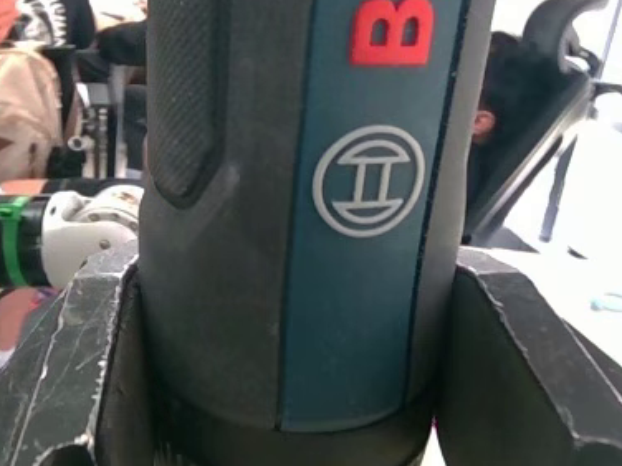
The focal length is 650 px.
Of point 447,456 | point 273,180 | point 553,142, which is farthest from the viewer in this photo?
point 553,142

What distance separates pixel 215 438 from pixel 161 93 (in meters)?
0.040

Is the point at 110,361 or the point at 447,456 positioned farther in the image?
the point at 447,456

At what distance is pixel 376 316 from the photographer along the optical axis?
0.229ft

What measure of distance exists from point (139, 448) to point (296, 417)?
17 mm

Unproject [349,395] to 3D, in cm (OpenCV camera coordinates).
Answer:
(0.4, 1.8, 7.4)

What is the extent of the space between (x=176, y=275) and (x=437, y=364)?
0.034 meters

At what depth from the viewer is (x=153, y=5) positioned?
0.061 m

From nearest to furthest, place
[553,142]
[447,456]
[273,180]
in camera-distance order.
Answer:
[273,180] < [447,456] < [553,142]

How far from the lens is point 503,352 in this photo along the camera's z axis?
0.229 feet

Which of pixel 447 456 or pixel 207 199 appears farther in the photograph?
pixel 447 456

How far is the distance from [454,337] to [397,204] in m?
0.024

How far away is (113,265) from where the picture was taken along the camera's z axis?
0.076m

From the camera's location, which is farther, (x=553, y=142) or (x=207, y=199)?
(x=553, y=142)

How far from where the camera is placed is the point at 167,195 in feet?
0.218

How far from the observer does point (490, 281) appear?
7.6cm

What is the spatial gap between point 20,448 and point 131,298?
0.021m

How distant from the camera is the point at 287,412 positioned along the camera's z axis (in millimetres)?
73

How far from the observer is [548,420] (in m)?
0.063

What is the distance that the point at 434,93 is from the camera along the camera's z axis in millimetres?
62

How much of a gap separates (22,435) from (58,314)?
0.045 ft

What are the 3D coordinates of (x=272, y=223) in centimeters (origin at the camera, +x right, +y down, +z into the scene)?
(-0.4, -0.1, 6.3)

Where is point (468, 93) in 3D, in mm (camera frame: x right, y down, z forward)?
(15, -14, 65)
